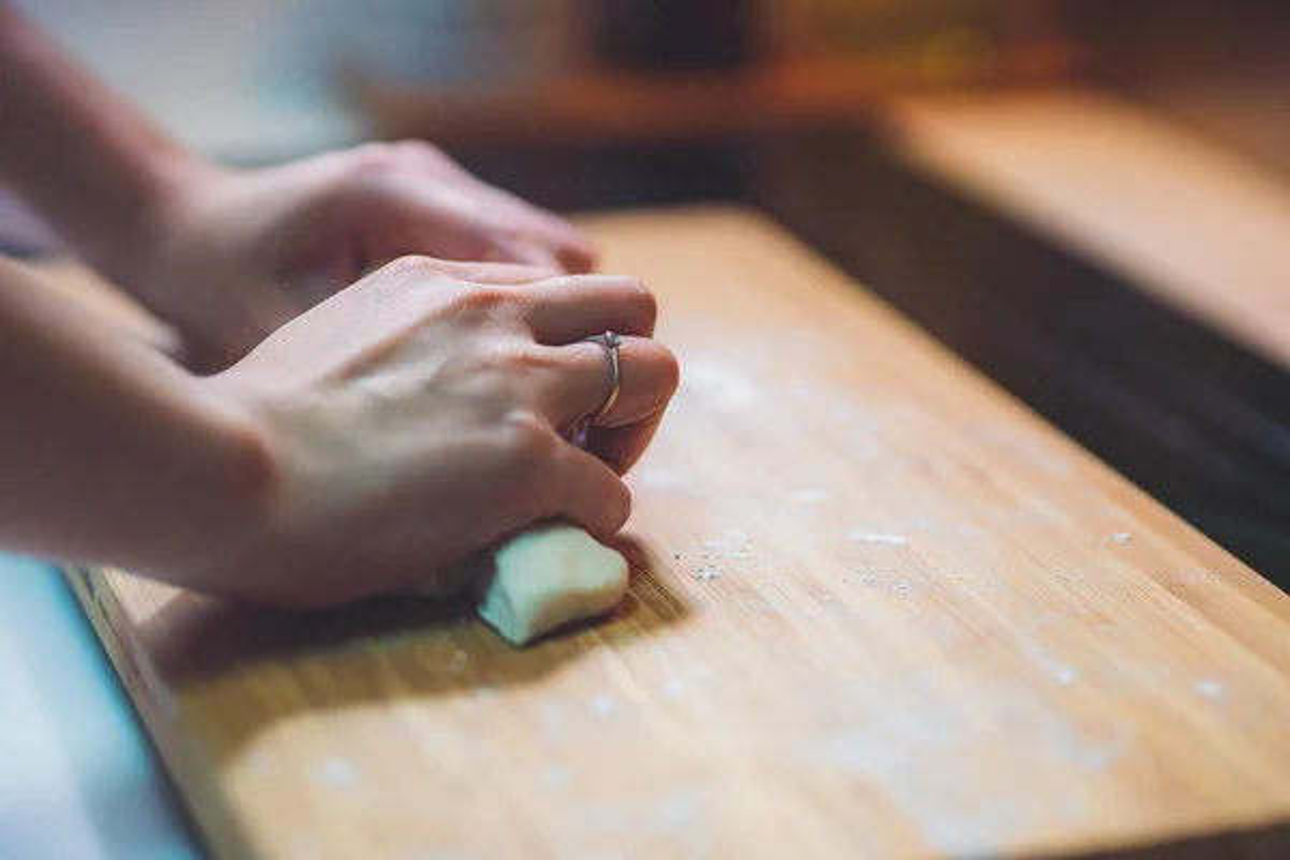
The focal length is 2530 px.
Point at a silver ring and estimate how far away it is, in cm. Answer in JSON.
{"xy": [613, 368], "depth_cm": 50.8}
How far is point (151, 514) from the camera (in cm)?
45.6
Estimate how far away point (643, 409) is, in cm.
51.7
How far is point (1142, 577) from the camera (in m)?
0.515
